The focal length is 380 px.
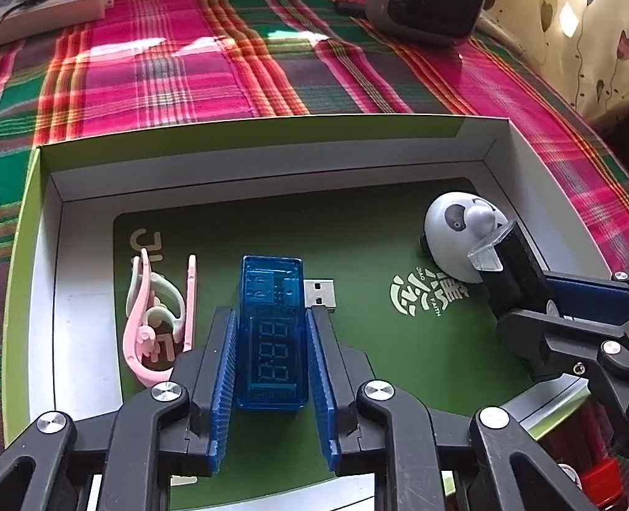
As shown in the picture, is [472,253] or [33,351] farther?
[472,253]

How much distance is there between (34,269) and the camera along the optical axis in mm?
105

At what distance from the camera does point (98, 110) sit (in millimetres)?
179

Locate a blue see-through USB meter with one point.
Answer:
[272, 337]

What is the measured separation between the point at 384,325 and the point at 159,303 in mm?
85

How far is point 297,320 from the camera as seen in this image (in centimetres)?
12.5

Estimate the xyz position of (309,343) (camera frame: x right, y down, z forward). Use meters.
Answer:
(-0.001, 0.026, 0.109)

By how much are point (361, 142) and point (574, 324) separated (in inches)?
4.80

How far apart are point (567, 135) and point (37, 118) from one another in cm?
42.2

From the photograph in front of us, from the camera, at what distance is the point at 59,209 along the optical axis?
0.448 feet

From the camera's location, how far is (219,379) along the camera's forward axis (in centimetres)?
8.6

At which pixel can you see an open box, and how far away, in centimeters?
(207,165), 15.3 centimeters

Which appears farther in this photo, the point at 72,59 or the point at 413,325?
the point at 72,59

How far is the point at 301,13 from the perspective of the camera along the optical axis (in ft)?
0.995

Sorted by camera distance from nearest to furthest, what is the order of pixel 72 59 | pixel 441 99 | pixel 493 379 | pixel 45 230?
pixel 45 230
pixel 493 379
pixel 72 59
pixel 441 99

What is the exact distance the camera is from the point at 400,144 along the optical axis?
0.180 meters

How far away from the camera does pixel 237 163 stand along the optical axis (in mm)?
157

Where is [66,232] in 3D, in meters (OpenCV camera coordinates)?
(-0.104, -0.008, 0.136)

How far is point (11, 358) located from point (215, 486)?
0.073 meters
